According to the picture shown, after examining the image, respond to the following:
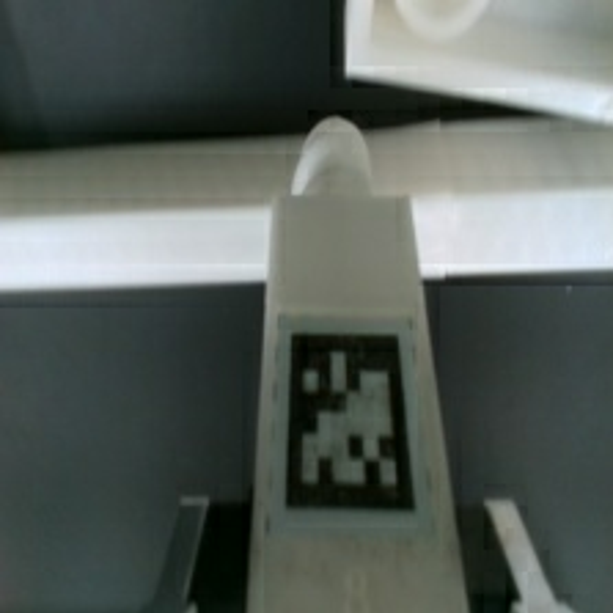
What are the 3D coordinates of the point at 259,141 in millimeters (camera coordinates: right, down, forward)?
(-19, -39, 181)

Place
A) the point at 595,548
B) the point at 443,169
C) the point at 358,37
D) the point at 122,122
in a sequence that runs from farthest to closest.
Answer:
the point at 595,548
the point at 122,122
the point at 443,169
the point at 358,37

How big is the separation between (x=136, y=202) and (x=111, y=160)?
24 mm

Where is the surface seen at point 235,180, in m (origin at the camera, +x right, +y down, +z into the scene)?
(-0.028, -0.028, 0.171)

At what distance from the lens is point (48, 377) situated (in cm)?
25.3

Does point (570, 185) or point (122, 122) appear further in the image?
point (122, 122)

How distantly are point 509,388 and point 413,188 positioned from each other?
0.111 metres

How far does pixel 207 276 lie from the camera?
174 millimetres

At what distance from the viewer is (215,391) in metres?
0.249

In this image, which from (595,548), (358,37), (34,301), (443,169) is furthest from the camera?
(595,548)

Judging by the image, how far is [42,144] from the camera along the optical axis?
0.632 ft

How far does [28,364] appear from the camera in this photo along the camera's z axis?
250 millimetres

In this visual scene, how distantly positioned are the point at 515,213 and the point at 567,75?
3.0cm

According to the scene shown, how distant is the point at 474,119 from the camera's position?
17.2cm

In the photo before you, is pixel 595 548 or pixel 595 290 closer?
pixel 595 290

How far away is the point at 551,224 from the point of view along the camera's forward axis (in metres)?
0.155

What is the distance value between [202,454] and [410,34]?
196 mm

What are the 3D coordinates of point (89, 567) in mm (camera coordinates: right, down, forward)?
(-165, 112, 335)

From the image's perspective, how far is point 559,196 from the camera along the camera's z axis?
151mm

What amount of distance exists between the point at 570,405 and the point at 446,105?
12.9 centimetres

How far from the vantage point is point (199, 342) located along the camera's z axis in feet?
0.769

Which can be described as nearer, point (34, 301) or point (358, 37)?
point (358, 37)

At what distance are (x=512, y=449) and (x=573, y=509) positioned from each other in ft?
0.183
